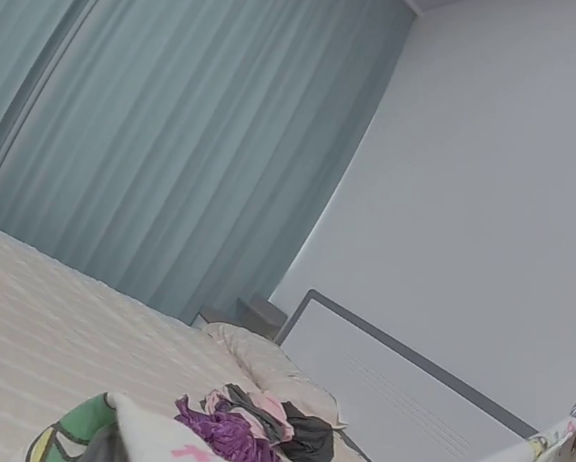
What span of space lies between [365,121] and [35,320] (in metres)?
2.204

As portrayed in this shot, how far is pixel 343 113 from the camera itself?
2.294 meters

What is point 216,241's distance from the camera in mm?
1963

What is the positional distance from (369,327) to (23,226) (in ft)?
5.456

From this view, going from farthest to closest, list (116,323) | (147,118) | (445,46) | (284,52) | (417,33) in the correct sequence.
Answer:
(417,33) → (445,46) → (284,52) → (147,118) → (116,323)

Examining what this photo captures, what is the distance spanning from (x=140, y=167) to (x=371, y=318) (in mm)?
1293

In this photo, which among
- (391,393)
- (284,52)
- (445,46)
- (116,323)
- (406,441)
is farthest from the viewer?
(445,46)

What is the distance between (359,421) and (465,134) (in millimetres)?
1386

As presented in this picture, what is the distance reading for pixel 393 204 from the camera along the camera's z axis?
1988 millimetres

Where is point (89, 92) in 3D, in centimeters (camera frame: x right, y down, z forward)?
(-86.9, -66.1, 146.2)

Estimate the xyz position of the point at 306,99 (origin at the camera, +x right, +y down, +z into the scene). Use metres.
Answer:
(0.132, -0.741, 2.126)

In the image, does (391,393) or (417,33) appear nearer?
(391,393)

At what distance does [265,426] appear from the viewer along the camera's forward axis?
0.913 meters

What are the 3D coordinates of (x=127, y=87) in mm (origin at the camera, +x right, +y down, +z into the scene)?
(-716, -694, 1557)

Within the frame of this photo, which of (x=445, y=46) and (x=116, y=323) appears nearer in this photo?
(x=116, y=323)

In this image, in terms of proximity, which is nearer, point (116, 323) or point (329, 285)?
point (116, 323)

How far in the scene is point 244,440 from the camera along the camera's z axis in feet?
2.565

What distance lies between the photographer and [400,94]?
2337 millimetres

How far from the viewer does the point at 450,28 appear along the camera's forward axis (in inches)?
88.83

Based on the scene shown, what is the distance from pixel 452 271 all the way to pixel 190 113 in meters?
1.381

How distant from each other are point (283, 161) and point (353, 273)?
2.344 feet

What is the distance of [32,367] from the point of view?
22.98 inches

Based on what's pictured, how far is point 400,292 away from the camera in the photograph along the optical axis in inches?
66.87
